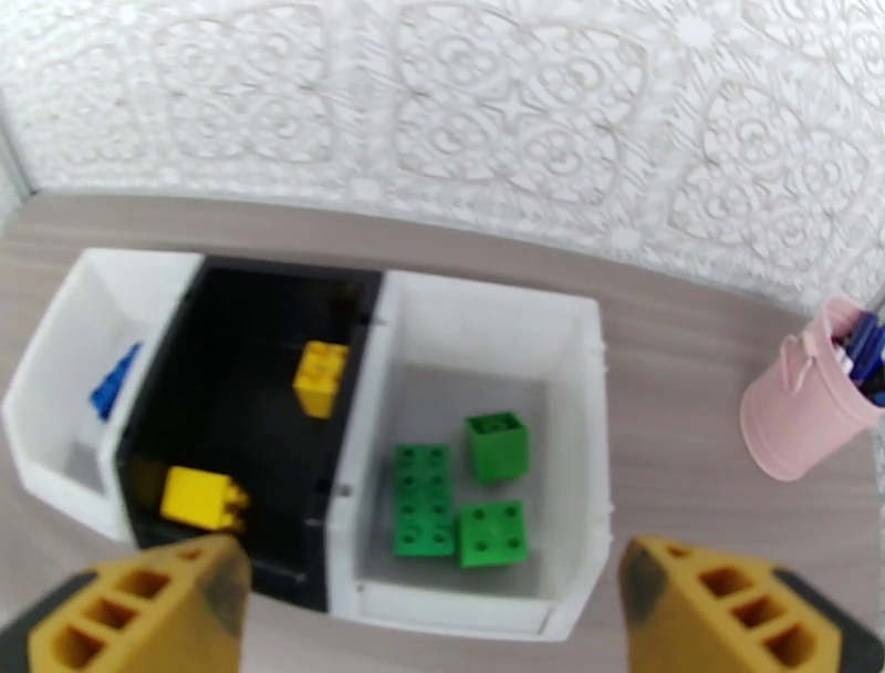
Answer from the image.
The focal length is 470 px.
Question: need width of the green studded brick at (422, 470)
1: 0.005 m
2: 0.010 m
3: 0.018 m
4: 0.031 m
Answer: 4

